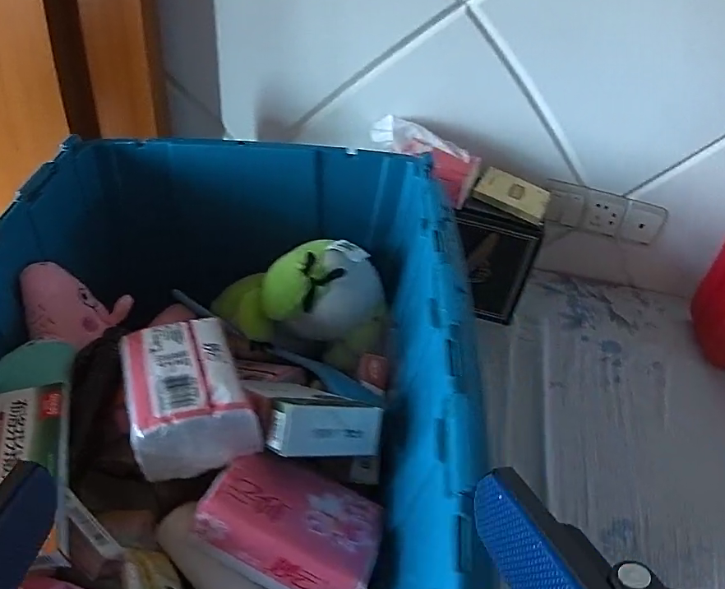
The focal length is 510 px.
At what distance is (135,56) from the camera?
0.568 m

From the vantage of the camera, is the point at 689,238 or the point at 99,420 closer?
the point at 99,420

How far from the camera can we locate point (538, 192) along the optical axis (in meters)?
0.714

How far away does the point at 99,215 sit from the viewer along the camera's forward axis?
0.523 m

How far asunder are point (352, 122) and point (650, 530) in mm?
715

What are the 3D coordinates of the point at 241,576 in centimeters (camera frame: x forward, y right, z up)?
(28.9, -7.3, -18.5)

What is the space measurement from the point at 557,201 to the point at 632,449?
15.94 inches

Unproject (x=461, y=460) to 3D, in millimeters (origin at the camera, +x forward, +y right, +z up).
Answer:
(252, 54, -84)

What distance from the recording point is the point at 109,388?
1.190 feet

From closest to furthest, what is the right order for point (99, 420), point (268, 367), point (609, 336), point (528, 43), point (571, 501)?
point (99, 420) < point (268, 367) < point (571, 501) < point (528, 43) < point (609, 336)

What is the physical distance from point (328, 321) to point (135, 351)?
18.4 cm

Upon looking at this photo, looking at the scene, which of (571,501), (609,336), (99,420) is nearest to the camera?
(99,420)

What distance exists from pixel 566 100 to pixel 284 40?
426mm

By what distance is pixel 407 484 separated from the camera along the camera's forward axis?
31.2cm

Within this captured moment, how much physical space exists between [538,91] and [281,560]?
696 mm

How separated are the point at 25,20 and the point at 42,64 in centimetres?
6.9

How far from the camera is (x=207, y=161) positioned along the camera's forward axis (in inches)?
20.13

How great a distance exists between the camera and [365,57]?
67.6 cm

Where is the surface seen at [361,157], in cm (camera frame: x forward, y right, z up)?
(51.3, 0.2, 14.1)

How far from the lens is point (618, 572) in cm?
7.3

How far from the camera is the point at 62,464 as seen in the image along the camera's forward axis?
267 millimetres

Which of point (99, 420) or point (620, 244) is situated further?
point (620, 244)
